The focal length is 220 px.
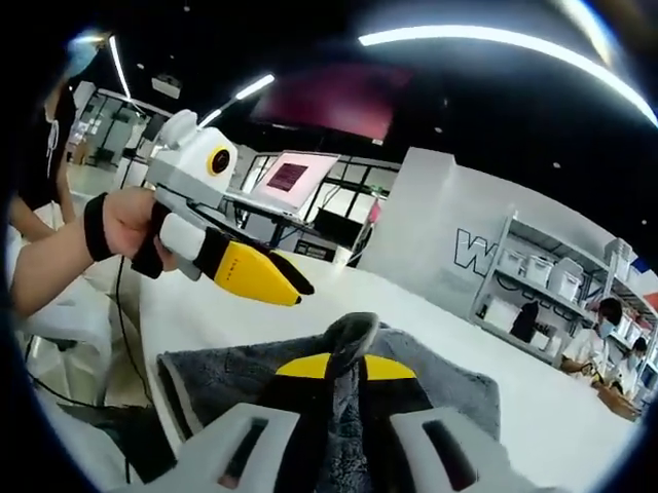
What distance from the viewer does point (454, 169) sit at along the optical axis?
265.2cm

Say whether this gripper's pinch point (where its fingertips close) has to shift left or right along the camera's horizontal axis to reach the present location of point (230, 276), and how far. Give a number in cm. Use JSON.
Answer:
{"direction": "left", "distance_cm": 7.2}

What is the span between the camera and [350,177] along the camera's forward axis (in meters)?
4.259

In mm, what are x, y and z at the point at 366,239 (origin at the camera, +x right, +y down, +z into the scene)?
(357, -244, 3034)

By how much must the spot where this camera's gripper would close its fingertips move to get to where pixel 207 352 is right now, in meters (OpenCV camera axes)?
(-0.113, 0.017, 0.002)

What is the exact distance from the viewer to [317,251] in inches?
106.16

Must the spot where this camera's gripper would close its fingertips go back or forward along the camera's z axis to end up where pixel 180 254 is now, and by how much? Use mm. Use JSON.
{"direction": "back", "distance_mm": 22}

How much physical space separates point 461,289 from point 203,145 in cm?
279.8

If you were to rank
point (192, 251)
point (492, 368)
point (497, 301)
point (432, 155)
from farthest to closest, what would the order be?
point (432, 155) > point (497, 301) > point (492, 368) > point (192, 251)

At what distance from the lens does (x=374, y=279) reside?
1.060 metres

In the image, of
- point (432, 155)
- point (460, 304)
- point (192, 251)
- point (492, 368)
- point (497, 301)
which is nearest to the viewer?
point (192, 251)

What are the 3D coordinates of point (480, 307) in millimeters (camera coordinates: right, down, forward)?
(1624, 588, 2104)

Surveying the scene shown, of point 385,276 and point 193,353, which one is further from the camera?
point 385,276

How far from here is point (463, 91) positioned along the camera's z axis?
152.0 cm

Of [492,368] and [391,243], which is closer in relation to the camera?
[492,368]

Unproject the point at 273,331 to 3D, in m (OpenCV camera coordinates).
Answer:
(-0.079, 0.088, 0.238)

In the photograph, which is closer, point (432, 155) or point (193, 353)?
point (193, 353)

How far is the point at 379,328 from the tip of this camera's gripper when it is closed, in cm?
22.6

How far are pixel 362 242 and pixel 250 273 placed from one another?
290.8 cm

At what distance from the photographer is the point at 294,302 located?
0.381 feet

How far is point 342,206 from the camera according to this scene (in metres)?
4.255

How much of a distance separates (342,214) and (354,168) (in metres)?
1.008

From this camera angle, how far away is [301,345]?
0.204 meters

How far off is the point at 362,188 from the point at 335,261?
3.463m

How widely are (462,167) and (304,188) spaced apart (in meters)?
2.903

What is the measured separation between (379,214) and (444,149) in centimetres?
142.1

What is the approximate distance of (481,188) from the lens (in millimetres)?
2413
